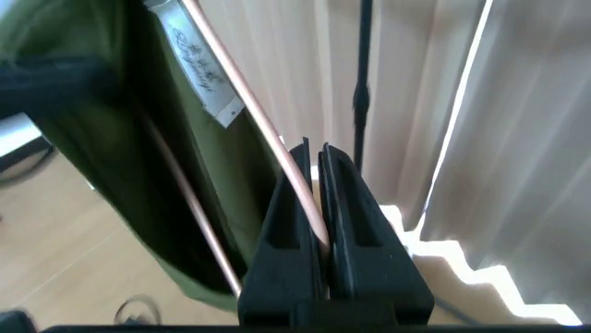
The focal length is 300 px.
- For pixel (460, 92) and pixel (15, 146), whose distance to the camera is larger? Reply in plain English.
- That's pixel (15, 146).
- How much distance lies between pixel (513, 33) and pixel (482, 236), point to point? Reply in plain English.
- roughly 0.677 m
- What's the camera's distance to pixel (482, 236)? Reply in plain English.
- Close to 0.965 m.
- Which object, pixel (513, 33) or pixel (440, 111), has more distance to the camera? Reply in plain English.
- Probably pixel (440, 111).
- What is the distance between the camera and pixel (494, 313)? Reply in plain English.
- Looks like 0.934 m.
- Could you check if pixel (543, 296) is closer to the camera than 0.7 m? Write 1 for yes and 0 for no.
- 0
